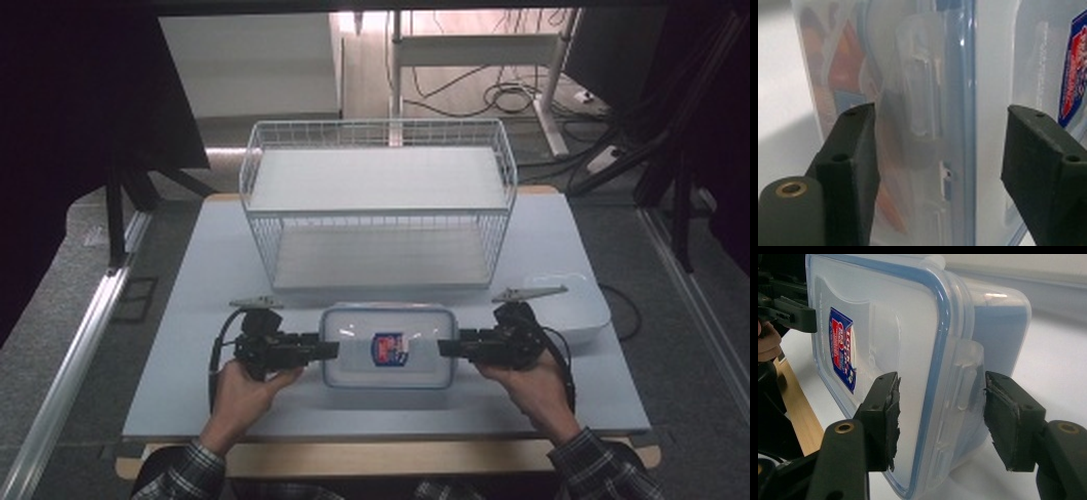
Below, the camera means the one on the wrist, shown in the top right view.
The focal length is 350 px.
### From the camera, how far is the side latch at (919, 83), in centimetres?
10.7

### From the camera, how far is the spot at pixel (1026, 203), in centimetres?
9.7

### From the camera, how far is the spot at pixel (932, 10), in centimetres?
9.7

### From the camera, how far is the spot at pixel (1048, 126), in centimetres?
9.8

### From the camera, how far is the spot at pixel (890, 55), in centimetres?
11.3

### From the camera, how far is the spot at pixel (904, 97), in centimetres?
11.5

